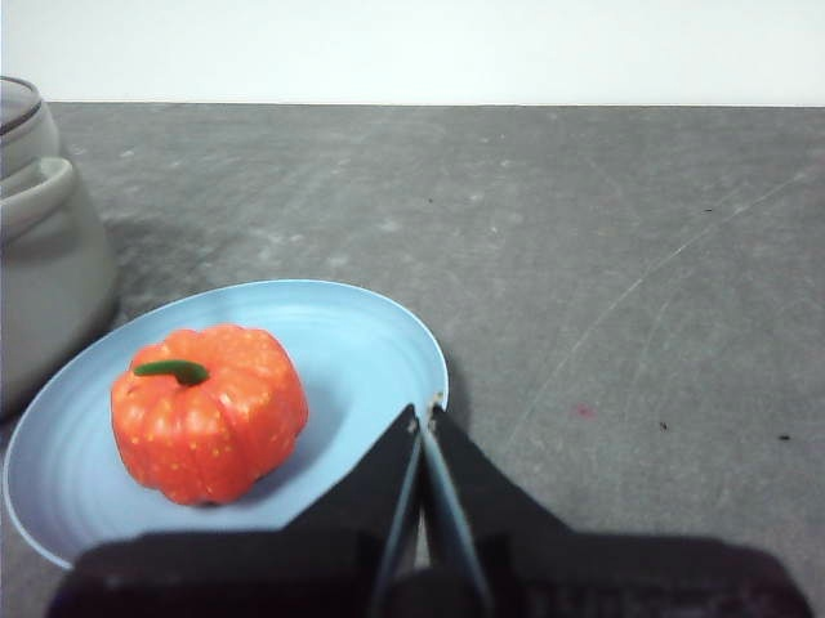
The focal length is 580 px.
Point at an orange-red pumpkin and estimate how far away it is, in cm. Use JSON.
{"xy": [206, 411], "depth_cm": 22.9}
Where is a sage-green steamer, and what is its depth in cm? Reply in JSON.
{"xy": [39, 256], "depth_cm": 28.1}
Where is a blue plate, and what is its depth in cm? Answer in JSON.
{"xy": [361, 341], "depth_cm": 33.7}
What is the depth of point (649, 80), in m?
0.68
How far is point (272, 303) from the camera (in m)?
0.36
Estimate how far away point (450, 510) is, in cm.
8.8
